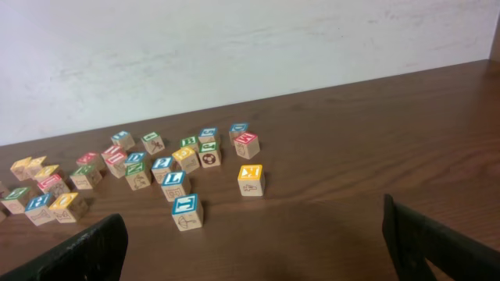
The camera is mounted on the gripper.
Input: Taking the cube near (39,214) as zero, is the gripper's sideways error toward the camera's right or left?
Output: Right.
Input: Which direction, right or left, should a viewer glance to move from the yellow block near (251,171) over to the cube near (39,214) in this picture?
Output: Left.
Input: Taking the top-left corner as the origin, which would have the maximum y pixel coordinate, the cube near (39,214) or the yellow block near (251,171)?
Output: The cube.
